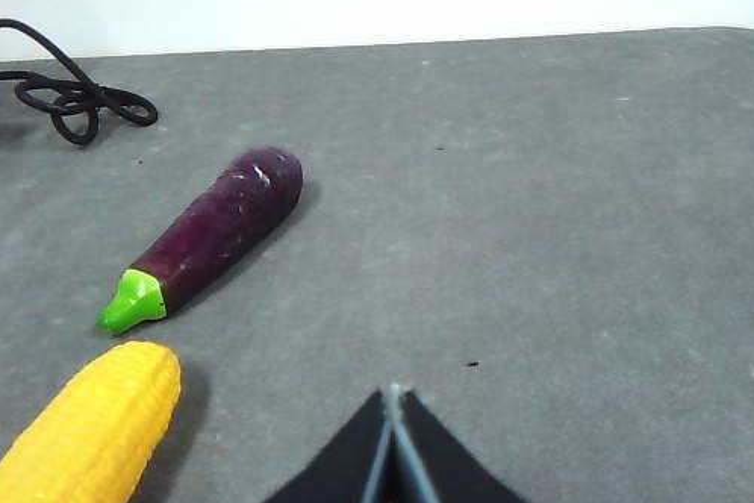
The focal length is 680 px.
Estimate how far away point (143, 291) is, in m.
0.334
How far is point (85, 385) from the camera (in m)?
0.254
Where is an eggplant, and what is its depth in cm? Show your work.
Location: (253, 196)
Endpoints: (176, 221), (225, 270)
Size in the image = sqrt((225 - 176)^2 + (270 - 221)^2) = 69 px
Actual size: about 3.6 cm
Distance = focal length * actual size / size in the image = 680 * 3.6 / 69 = 35.5 cm
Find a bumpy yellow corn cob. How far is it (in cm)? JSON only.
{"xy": [64, 481], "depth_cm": 21.5}
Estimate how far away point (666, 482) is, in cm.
25.7
